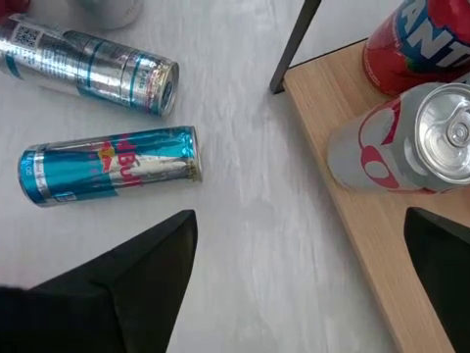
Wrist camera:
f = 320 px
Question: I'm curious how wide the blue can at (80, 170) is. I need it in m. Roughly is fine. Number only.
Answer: 0.05

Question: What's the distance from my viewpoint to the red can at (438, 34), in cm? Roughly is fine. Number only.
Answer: 19

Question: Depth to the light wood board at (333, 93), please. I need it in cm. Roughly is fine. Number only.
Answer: 29

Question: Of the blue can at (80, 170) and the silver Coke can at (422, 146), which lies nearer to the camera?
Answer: silver Coke can

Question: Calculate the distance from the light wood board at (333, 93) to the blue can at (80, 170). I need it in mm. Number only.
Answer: 221

